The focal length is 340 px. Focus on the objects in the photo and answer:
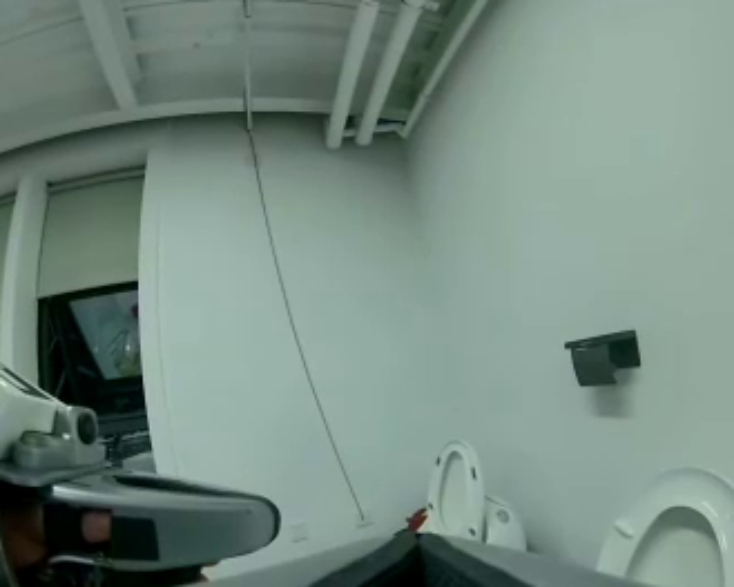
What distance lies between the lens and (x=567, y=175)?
0.95m

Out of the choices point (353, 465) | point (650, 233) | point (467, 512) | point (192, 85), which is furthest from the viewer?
point (192, 85)

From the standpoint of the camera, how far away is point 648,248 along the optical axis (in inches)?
27.10

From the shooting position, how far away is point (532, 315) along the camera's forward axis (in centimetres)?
112.4

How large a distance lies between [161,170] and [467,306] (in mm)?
1869

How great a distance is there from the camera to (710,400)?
1.616ft

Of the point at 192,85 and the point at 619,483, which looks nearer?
the point at 619,483

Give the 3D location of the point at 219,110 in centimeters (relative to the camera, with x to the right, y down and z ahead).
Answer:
(-86.6, -108.5, 189.9)

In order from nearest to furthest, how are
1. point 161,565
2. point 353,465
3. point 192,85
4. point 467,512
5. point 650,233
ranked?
point 161,565
point 650,233
point 467,512
point 353,465
point 192,85

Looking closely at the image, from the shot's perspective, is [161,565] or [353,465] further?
[353,465]

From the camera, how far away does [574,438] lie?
0.89 m

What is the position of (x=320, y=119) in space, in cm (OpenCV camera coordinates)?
(-32.2, -114.6, 220.3)

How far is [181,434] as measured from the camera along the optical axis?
1.43 metres

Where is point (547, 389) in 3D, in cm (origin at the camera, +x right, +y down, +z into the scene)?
(63.0, 31.9, 103.3)

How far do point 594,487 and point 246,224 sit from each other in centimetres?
198.4

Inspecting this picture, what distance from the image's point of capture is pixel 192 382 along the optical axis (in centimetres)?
152.6

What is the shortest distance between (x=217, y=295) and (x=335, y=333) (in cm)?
63.2

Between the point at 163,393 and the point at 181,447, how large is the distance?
268mm

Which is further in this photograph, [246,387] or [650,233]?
[246,387]

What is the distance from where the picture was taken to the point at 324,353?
1697 mm

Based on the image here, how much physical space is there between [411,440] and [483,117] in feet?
5.21

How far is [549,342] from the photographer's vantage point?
1033 mm

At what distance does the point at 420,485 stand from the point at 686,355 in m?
1.40
